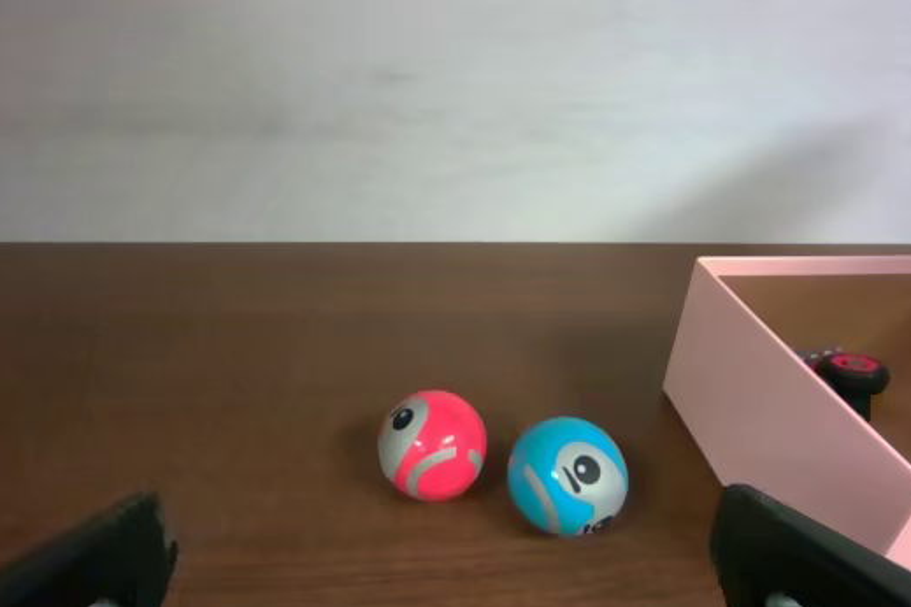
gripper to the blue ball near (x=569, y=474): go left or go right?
right
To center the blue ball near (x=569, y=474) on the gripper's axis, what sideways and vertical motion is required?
right by 57 millimetres, down by 112 millimetres
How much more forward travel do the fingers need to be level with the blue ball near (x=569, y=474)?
137 millimetres
